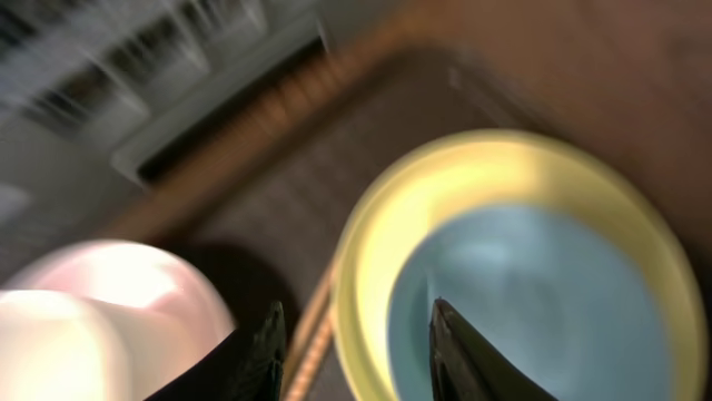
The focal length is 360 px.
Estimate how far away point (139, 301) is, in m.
0.176
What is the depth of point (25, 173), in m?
0.167
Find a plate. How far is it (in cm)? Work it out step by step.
Pixel: (537, 280)
Endpoints: (391, 302), (654, 302)
Size in the image = 654 − 391 = 263 px
True size ≈ 14.5 cm
Distance = focal length × true size / size in the image = 360 × 14.5 / 263 = 19.8 cm
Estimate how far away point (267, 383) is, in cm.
8.0
